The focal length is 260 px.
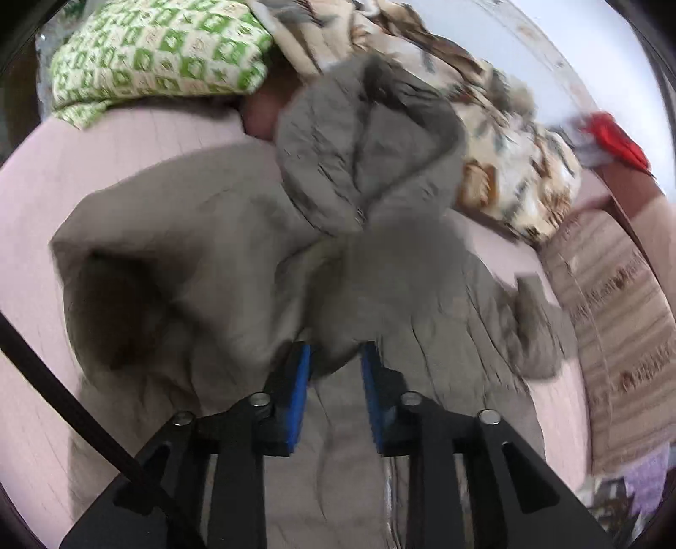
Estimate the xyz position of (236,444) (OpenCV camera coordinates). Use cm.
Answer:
(-2.6, 4.3, 5.5)

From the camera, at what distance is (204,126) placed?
335 millimetres

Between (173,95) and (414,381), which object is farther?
(173,95)

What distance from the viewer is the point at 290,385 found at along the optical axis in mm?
84

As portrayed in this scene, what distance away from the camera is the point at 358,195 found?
1.137ft

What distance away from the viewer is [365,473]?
0.161m

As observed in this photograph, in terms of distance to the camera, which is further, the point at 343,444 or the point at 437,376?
the point at 437,376

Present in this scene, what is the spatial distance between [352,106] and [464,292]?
0.918ft

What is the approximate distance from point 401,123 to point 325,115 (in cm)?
15.8

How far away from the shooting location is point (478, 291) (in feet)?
1.121

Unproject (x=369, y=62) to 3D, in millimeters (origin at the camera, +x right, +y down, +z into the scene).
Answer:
(39, -258, 221)

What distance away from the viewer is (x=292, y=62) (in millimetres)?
275

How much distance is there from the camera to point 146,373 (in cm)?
13.8

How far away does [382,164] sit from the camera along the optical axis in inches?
13.90

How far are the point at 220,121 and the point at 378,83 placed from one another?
0.279 m

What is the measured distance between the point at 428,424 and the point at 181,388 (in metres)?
0.161

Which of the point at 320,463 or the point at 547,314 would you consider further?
the point at 547,314
